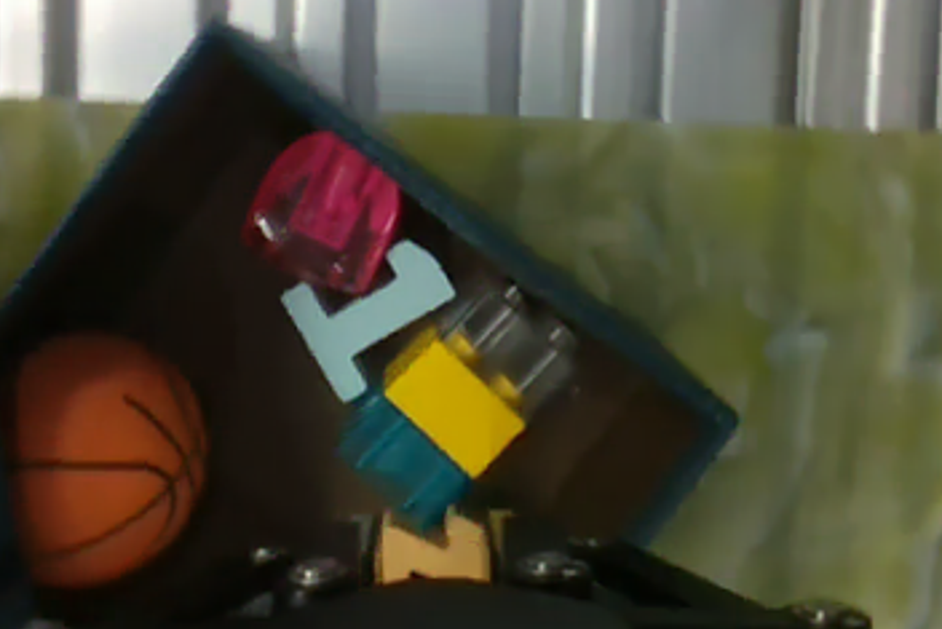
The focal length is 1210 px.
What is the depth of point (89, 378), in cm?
27.6
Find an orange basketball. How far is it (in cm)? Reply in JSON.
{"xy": [105, 437], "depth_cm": 27.0}
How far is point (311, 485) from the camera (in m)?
0.330
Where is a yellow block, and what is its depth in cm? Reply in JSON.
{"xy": [437, 389], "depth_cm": 29.5}
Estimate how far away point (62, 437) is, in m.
0.267
